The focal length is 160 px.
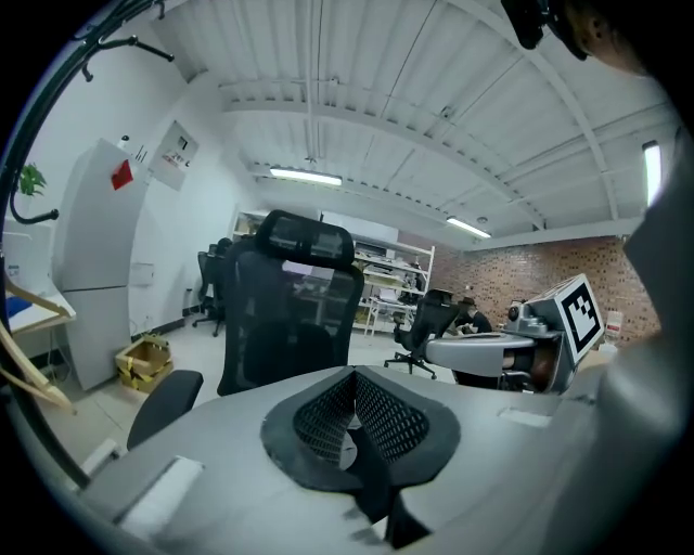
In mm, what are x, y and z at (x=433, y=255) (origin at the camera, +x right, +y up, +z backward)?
(1665, 481, -3057)

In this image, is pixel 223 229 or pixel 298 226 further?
pixel 223 229

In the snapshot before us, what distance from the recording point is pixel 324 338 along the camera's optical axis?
556 millimetres

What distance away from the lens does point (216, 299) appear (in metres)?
1.58

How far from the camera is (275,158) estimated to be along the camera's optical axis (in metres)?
2.38

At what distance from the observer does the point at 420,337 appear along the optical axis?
5.337 feet

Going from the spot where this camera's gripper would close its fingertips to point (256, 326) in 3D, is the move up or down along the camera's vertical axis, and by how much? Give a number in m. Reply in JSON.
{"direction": "down", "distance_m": 0.094}

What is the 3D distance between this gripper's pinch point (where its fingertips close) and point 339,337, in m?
0.50

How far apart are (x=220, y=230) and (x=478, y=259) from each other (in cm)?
549.6

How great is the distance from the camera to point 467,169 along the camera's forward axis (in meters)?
1.57

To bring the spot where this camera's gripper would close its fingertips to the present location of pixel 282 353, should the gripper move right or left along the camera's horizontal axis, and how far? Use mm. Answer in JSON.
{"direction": "left", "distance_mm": 229}

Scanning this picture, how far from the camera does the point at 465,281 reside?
3.85 m

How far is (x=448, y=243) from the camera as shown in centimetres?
372.0

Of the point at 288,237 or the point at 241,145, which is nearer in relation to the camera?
the point at 288,237

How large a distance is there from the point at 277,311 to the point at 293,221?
1.011ft

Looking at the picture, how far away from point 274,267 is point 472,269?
4.70 m

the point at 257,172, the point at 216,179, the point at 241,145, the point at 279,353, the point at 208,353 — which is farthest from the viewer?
the point at 257,172

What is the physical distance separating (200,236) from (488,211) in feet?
15.63

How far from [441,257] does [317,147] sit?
4733 millimetres

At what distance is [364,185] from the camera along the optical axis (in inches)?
113.40

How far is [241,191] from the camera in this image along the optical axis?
2.43 m

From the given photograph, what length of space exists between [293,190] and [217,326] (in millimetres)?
2887

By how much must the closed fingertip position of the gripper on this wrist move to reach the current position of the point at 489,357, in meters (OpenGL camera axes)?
(0.118, -0.018, -0.003)

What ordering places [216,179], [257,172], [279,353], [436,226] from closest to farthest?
[279,353] → [216,179] → [257,172] → [436,226]

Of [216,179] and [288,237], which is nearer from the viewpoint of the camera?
[288,237]

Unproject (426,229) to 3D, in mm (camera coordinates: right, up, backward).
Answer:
(1801, 1179, -3557)

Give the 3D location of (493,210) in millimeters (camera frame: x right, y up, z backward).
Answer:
(2714, 1296, -2363)
